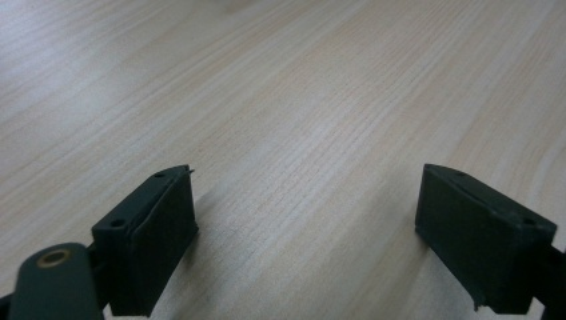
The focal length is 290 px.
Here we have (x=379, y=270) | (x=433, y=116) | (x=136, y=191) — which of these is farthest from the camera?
(x=433, y=116)

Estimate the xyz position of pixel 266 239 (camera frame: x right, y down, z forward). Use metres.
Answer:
(-0.006, 0.028, 0.101)

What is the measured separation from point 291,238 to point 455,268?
0.163ft

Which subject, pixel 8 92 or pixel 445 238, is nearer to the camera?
pixel 445 238

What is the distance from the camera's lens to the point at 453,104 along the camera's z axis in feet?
0.433

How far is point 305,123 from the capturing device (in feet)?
0.412

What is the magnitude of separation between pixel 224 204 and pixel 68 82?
100 mm

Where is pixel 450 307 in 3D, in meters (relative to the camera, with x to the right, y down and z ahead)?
(0.053, 0.047, 0.091)

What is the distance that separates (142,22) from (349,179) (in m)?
0.140

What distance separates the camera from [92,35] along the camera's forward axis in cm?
15.2

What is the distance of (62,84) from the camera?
13.4 cm

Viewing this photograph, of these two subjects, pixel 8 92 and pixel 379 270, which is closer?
pixel 379 270

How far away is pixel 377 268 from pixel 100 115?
12.8cm

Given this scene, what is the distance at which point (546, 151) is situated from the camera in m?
0.120

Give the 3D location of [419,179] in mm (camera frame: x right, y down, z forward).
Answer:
(54, 7, 113)

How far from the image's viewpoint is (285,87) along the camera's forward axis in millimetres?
135

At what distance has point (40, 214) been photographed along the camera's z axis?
0.104 metres

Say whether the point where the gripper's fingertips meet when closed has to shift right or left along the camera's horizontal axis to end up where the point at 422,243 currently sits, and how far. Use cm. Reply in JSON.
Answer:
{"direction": "right", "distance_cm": 3.9}

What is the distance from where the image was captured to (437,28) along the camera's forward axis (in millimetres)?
158

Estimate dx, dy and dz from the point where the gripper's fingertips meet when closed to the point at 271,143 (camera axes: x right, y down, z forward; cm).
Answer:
(-1.4, -1.4, 0.7)

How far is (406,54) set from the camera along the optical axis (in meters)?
0.148

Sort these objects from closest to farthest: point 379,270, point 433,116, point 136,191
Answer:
point 136,191, point 379,270, point 433,116

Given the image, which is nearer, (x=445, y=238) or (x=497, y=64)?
(x=445, y=238)

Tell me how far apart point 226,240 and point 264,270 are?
1.7cm

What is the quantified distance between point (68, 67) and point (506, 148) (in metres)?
0.203

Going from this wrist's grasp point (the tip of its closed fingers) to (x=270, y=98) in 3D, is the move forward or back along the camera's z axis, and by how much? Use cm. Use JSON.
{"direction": "forward", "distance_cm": 1.9}

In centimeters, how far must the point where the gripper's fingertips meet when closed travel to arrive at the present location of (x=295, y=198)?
1.0
